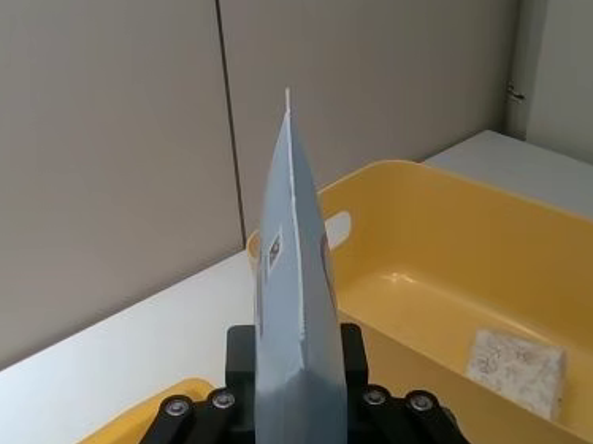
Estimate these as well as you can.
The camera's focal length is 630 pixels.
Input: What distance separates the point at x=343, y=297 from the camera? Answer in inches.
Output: about 23.4 inches
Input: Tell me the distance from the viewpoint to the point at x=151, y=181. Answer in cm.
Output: about 56.5 centimetres
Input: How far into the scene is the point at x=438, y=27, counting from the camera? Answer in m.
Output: about 0.779 metres
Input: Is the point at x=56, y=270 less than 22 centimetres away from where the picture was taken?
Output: no
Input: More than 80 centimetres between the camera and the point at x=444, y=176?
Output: no
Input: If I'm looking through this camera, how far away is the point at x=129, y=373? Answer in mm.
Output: about 525 millimetres
